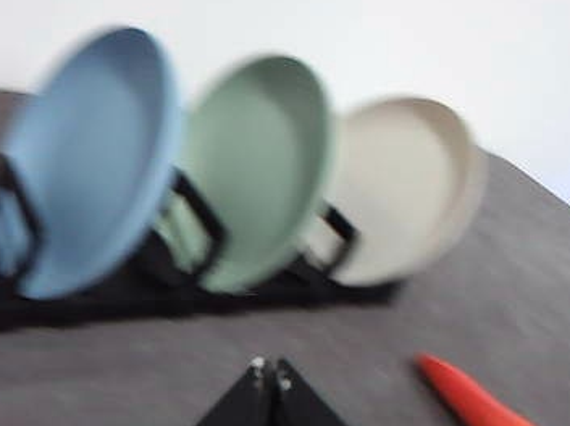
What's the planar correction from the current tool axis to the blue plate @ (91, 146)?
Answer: Left 0.13 metres / down 0.05 metres
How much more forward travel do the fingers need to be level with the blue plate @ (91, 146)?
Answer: Roughly 0.41 metres
